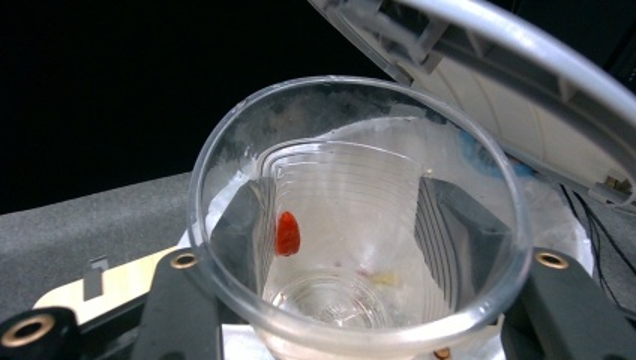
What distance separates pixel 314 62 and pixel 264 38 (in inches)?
8.62

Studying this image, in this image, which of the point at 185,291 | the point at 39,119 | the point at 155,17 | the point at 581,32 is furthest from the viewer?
the point at 581,32

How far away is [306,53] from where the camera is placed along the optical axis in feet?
3.901

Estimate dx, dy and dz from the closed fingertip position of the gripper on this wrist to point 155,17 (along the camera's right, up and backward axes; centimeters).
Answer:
(-47.4, 47.3, -81.6)

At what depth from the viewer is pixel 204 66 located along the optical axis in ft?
3.561

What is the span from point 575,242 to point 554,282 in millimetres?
171

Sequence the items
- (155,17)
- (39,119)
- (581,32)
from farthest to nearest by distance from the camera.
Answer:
(581,32) > (39,119) > (155,17)

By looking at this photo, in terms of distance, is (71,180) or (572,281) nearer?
(572,281)

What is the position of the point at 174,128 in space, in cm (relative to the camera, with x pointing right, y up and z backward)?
(-53.3, 19.2, -121.5)

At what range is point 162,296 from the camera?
0.203 feet

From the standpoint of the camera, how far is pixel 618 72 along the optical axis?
3.962 feet

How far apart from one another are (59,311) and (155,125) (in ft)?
4.149

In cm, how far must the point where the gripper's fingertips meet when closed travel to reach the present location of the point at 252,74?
115.0

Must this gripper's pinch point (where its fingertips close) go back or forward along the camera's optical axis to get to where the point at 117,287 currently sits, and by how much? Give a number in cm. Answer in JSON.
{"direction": "forward", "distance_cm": 30.6}

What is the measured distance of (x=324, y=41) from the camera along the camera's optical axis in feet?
3.872

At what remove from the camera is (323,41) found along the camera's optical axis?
1.179 m

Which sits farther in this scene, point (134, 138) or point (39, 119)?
point (134, 138)

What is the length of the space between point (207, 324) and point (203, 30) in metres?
1.112

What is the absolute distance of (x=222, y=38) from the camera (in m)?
1.038

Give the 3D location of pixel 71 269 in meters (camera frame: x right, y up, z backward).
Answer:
(-0.848, -0.309, -1.113)

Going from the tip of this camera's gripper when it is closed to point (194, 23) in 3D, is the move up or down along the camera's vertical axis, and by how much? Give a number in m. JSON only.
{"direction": "up", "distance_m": 0.478}

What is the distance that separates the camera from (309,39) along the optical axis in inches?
45.46

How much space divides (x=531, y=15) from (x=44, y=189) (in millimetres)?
1929

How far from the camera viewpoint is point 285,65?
1191 mm

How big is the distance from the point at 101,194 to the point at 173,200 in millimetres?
312

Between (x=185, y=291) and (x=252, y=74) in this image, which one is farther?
(x=252, y=74)

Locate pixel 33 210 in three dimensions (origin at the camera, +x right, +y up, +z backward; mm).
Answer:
(-1106, -122, -1261)
